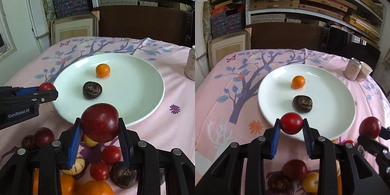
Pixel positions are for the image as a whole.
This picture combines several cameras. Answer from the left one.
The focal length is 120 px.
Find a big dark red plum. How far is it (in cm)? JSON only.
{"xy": [100, 122], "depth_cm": 10.1}
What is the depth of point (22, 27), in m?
0.983
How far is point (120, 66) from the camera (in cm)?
33.8
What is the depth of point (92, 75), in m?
0.331
